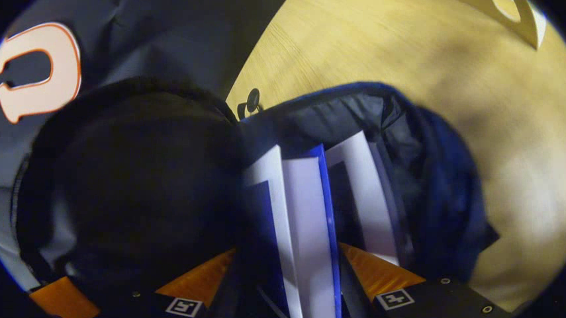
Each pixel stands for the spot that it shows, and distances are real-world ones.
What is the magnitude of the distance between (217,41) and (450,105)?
41.8 cm

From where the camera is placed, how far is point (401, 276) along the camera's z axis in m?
0.072

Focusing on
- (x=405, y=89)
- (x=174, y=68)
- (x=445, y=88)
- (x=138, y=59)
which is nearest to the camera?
(x=445, y=88)

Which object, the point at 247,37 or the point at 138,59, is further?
the point at 247,37

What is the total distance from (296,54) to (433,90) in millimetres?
229

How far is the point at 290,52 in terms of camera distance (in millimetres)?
317

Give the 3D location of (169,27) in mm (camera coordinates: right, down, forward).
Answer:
(-201, -267, 264)

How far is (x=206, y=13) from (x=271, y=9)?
141 millimetres

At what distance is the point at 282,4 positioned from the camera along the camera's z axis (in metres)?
0.335

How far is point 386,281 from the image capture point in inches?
2.77

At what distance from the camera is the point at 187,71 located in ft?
1.275

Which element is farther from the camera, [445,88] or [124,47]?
[124,47]

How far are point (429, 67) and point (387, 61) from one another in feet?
0.167

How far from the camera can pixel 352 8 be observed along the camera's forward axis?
20.8cm

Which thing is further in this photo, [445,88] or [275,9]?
[275,9]

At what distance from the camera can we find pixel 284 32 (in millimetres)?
328

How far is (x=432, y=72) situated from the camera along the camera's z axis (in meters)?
0.149

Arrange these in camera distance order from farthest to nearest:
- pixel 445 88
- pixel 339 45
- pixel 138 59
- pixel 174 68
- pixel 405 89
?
1. pixel 174 68
2. pixel 138 59
3. pixel 339 45
4. pixel 405 89
5. pixel 445 88

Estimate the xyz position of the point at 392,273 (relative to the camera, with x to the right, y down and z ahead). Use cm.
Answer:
(5.3, 6.2, 7.7)

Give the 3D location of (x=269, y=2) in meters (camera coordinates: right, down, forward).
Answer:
(-0.025, -0.362, 0.314)

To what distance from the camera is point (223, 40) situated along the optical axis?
0.357 meters

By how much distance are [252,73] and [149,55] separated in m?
0.223

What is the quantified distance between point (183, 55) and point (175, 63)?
0.082 feet
